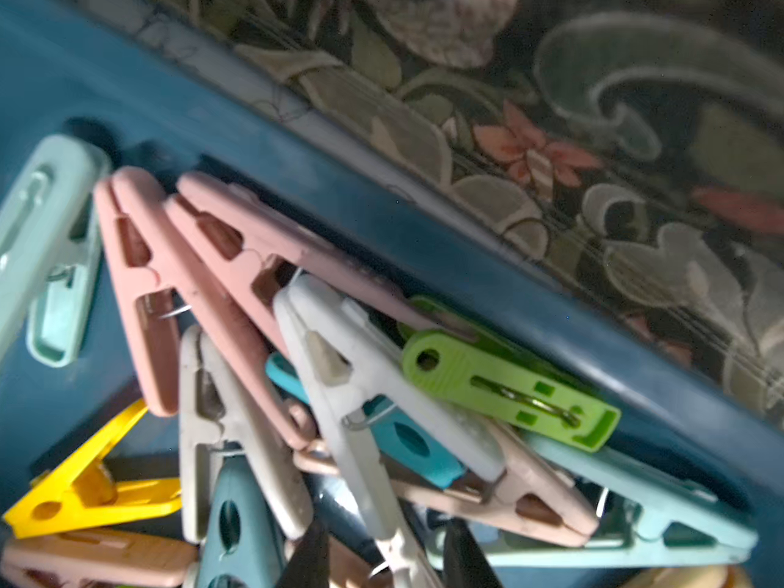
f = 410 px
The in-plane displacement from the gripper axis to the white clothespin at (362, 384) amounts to 0.2in left and 1.2in up.
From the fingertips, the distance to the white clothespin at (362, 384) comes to 1.4in.
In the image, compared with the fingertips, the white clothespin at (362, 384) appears higher.
